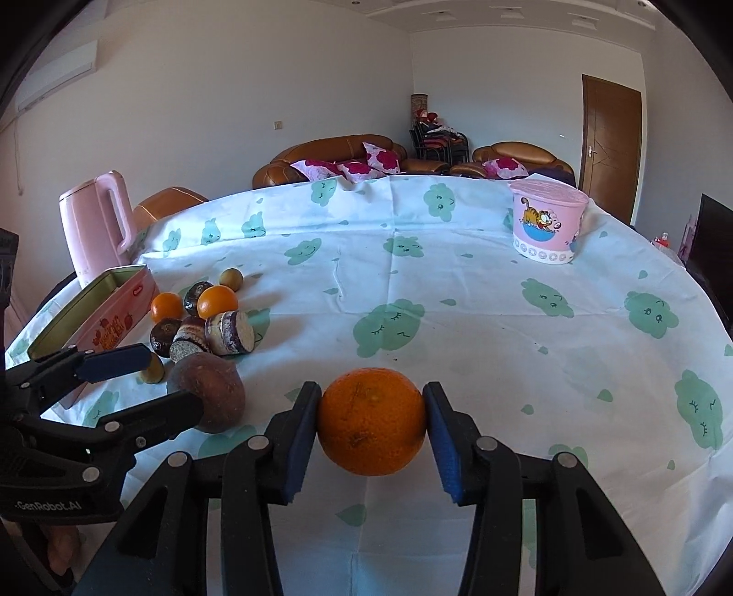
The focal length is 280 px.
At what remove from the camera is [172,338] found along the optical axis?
18.9cm

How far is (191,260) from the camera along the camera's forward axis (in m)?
0.365

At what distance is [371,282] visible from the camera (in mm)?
262

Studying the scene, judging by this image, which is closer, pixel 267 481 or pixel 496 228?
pixel 267 481

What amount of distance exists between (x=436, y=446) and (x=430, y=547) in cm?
5.2

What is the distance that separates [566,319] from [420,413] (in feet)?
0.593

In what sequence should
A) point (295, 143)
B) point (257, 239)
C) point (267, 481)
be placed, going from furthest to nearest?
point (295, 143) → point (257, 239) → point (267, 481)

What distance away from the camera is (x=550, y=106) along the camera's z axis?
2.351 m

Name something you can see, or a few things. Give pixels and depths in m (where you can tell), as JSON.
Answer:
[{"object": "tablecloth", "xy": [458, 321], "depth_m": 0.209}, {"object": "pink kettle", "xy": [99, 225]}]

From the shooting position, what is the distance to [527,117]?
264.3 centimetres

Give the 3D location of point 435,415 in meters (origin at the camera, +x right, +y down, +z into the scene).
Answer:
(0.024, 0.036, 0.096)

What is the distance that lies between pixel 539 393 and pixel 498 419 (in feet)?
0.118

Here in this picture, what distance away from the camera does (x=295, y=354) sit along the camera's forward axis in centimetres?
19.5

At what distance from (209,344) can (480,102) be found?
14.487ft

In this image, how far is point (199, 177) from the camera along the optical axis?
1865mm

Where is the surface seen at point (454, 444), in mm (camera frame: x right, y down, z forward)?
(26, 39, 76)

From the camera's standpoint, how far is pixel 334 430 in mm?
95

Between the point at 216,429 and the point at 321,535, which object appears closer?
the point at 321,535
